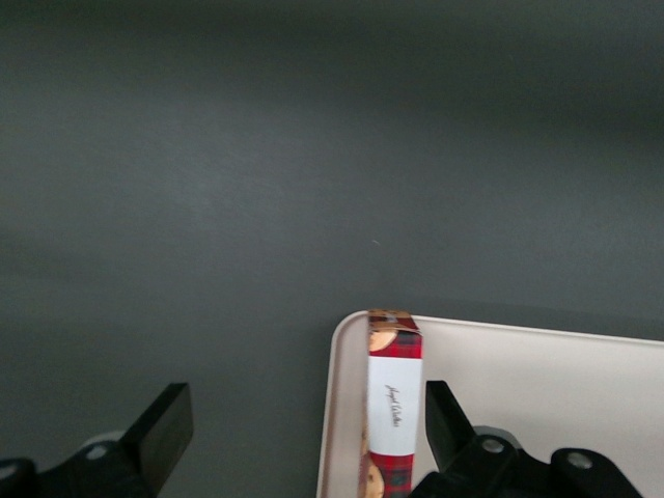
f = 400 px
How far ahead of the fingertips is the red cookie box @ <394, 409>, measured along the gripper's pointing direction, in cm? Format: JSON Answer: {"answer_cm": 11.6}
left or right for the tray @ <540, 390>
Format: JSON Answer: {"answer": "right"}
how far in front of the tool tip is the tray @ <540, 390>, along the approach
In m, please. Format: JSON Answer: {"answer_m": 0.190}
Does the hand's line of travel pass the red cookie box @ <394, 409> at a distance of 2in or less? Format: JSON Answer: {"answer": false}
